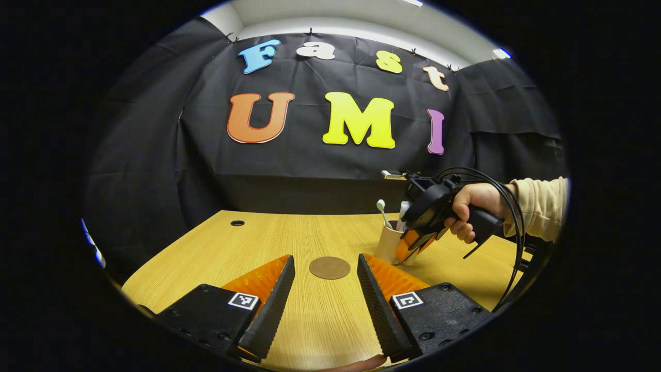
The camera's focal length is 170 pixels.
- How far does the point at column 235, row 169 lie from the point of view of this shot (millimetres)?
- Somewhere near 577 mm.
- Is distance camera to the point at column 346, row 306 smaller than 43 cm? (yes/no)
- Yes.
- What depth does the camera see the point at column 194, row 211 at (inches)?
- It's roughly 21.5 in from the lens.
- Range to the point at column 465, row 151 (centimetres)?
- The point at column 465, row 151 sits about 76.5 cm away.
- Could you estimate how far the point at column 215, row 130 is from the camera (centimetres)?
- 53.0 cm or so.
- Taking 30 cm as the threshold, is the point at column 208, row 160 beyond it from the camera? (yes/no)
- Yes.
